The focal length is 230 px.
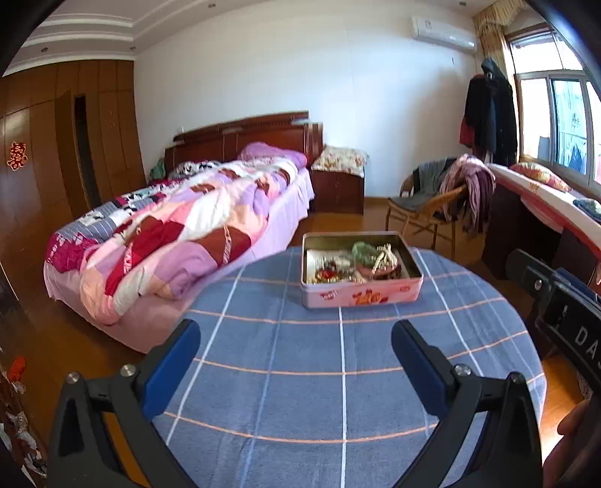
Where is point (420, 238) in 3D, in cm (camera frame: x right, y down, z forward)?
(105.7, -14.5, 170.2)

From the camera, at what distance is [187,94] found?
2.22 meters

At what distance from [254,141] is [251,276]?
7.305 ft

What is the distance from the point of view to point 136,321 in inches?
25.44

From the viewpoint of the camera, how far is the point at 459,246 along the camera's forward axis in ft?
5.08

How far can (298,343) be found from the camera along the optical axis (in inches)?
11.76

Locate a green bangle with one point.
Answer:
(362, 250)

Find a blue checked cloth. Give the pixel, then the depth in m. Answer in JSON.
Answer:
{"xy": [337, 375], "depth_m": 0.248}

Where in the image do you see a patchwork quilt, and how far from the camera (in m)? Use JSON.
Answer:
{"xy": [180, 233], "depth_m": 0.834}

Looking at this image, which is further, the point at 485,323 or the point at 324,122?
the point at 324,122

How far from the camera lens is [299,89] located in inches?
79.35

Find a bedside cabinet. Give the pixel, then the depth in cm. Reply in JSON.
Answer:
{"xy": [337, 188], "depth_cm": 212.5}

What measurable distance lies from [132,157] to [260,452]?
3.79 m

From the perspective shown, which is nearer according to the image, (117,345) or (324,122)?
(117,345)

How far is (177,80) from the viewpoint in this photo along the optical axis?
2.12 meters

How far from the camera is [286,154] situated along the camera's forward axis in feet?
6.53

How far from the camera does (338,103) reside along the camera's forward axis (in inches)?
79.10

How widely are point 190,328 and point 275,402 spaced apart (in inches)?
7.16

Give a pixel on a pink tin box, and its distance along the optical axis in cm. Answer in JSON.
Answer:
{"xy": [362, 295], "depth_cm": 34.0}

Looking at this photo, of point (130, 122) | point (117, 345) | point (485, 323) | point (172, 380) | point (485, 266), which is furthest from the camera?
point (130, 122)

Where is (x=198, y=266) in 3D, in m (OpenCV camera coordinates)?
(-0.275, 0.031, 0.625)

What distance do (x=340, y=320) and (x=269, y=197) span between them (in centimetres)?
101.3
